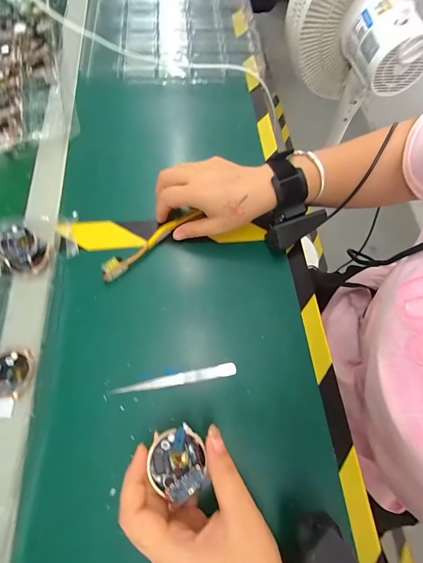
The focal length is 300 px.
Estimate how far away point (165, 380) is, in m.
0.29
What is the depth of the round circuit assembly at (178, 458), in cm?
21.8
